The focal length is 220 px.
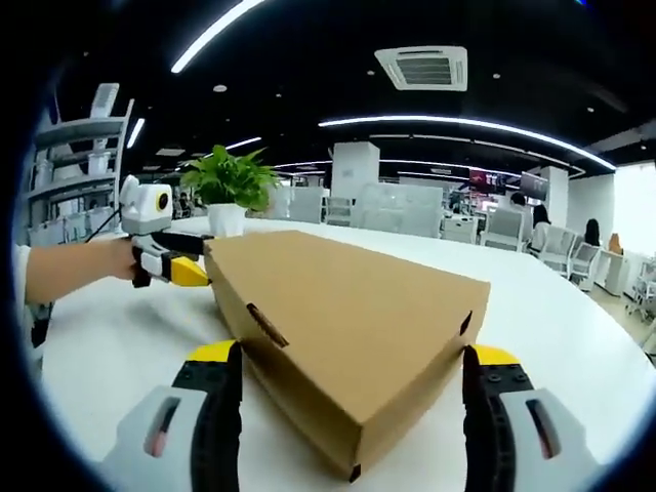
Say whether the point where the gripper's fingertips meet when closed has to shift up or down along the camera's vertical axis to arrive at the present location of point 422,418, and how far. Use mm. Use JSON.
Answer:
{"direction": "down", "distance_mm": 75}

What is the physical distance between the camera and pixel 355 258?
0.667ft

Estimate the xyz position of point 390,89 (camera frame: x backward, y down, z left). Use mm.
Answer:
(-2429, -2309, -679)

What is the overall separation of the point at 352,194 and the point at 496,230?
3687 mm

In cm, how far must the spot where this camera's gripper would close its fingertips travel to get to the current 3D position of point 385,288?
3.7

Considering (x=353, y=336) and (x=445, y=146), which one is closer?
(x=353, y=336)

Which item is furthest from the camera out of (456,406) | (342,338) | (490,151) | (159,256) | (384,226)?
(490,151)

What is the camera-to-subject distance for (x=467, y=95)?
2.089 metres

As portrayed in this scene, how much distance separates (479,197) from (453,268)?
119.81 inches

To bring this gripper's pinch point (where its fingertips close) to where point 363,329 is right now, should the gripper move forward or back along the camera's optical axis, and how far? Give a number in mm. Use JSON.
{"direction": "back", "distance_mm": 30}

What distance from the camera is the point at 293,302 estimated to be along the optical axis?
0.396ft

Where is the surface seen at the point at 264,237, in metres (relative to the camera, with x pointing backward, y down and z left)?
(-0.279, -0.017, 0.105)

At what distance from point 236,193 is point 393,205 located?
746 millimetres

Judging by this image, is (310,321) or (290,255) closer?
(310,321)

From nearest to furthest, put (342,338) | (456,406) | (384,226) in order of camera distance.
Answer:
(342,338), (456,406), (384,226)

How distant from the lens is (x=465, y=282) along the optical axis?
0.145 m

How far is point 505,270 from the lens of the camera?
490 mm

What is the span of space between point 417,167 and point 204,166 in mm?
5498

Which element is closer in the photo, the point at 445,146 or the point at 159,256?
the point at 159,256

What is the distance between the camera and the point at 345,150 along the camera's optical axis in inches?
194.75

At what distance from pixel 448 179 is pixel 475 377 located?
6004 millimetres

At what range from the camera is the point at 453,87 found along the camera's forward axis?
185.0cm

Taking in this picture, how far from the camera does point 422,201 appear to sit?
1.004 metres

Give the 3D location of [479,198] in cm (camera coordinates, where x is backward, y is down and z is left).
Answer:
(-279.2, -79.7, -210.5)

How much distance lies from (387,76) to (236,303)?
3.096 metres

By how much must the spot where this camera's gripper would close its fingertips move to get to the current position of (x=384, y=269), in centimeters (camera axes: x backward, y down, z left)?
(-4.8, -4.0, -2.3)

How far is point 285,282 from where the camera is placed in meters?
0.147
